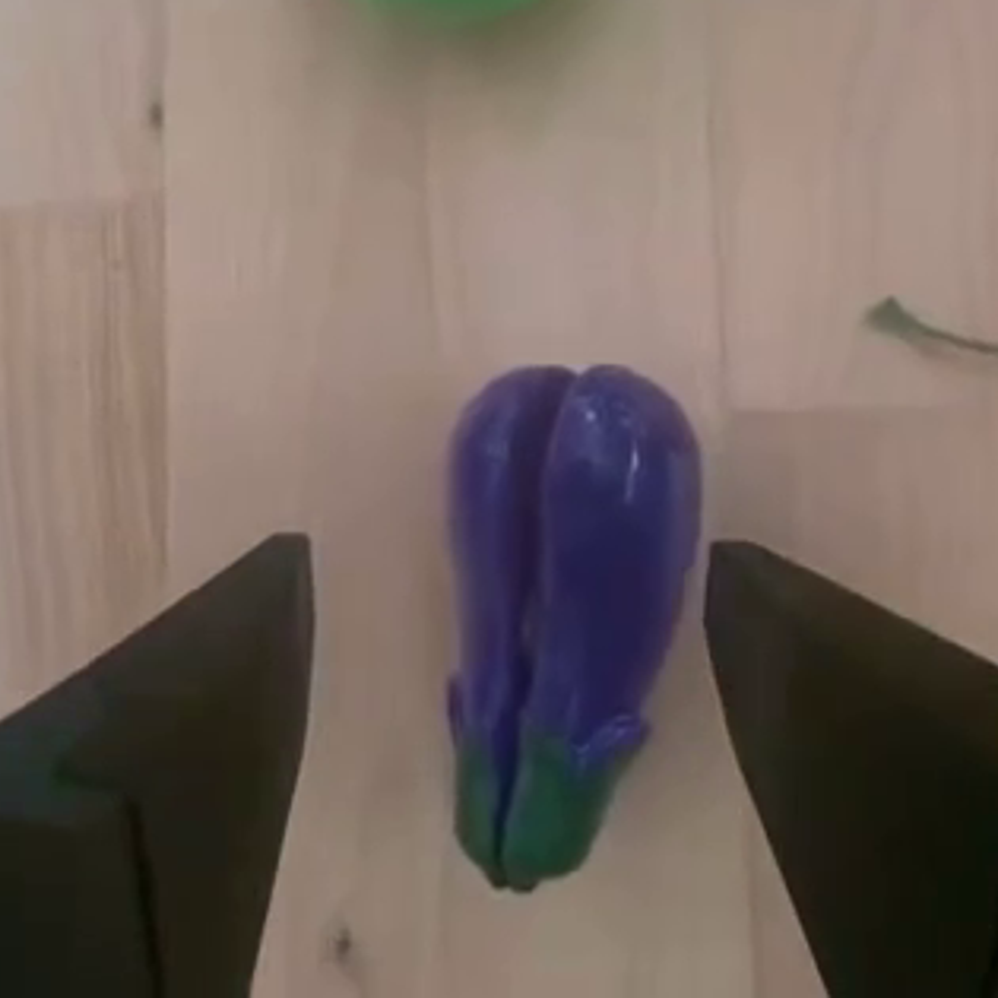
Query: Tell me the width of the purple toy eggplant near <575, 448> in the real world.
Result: 2.9cm
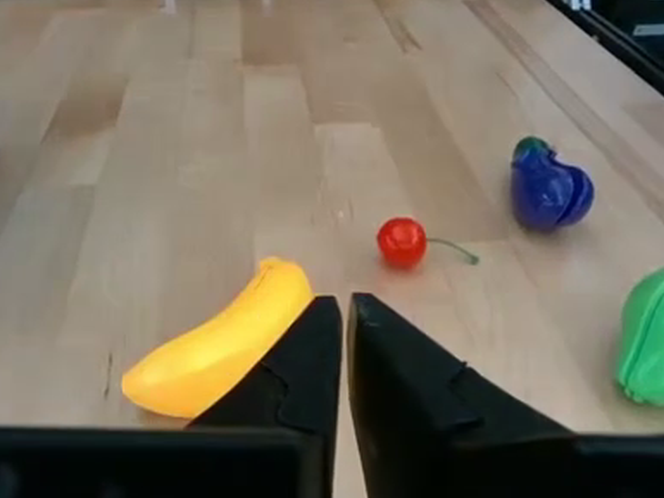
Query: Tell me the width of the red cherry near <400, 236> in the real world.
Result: 2.4cm
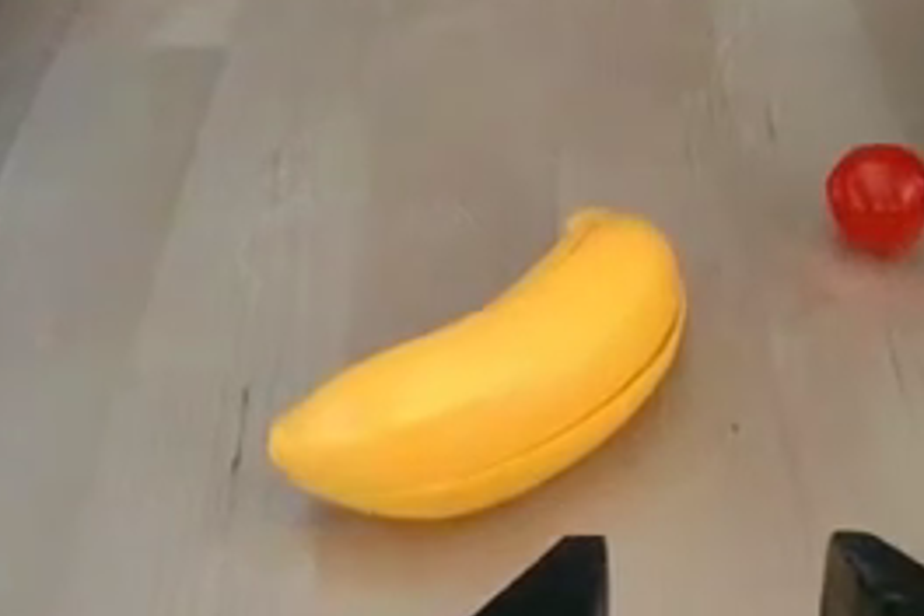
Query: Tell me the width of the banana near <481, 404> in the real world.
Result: 3.3cm
